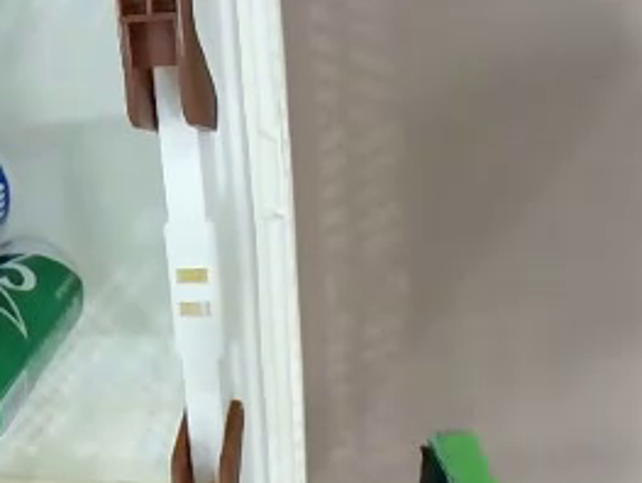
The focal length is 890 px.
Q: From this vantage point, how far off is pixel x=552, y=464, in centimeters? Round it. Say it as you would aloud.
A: forty-two centimetres
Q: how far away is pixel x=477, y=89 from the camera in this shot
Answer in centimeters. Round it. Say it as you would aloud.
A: thirty-six centimetres
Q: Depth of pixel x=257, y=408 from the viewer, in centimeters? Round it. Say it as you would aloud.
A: twenty-four centimetres
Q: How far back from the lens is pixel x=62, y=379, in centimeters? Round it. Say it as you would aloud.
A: forty-one centimetres
